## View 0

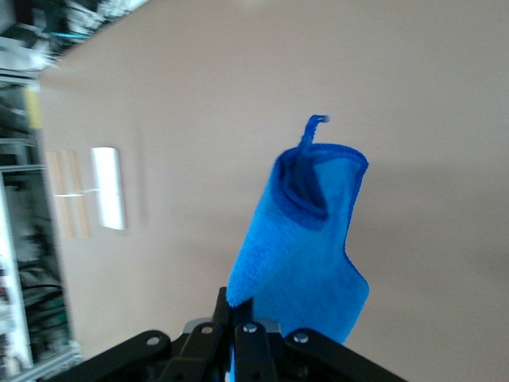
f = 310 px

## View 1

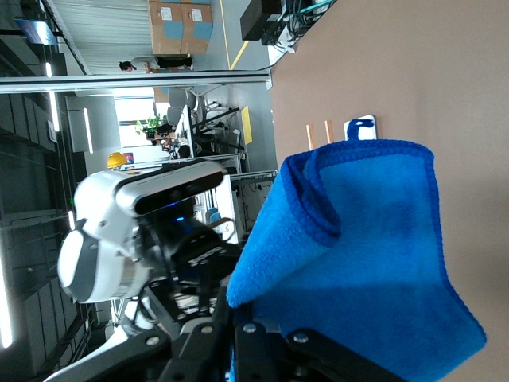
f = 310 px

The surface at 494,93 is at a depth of 18 inches.
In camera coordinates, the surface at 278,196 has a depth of 6 inches.
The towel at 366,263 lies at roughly 7 inches from the camera.
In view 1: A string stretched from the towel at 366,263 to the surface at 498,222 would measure 18 inches.
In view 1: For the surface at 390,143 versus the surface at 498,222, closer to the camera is the surface at 390,143.
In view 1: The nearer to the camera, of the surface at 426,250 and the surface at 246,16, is the surface at 426,250.
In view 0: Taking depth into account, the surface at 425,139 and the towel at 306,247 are 12 inches apart.
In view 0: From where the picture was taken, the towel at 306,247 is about 6 inches away.
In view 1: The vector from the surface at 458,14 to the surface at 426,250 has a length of 20 inches.
